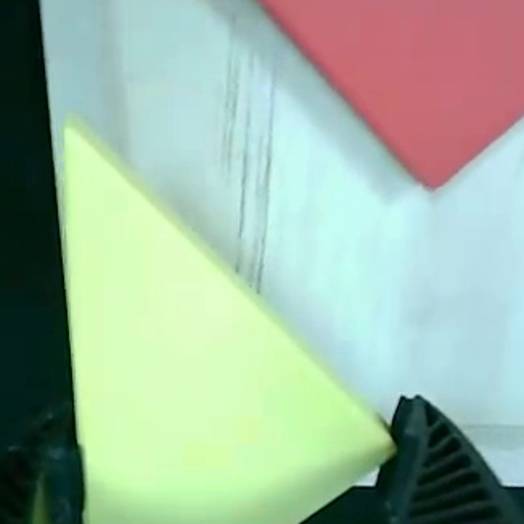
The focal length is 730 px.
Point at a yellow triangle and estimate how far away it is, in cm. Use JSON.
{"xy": [166, 359], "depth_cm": 11.2}
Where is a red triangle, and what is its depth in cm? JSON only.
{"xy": [438, 37], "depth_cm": 11.1}
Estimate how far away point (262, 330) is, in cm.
11.0
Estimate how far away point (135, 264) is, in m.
0.11
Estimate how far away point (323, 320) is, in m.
0.14
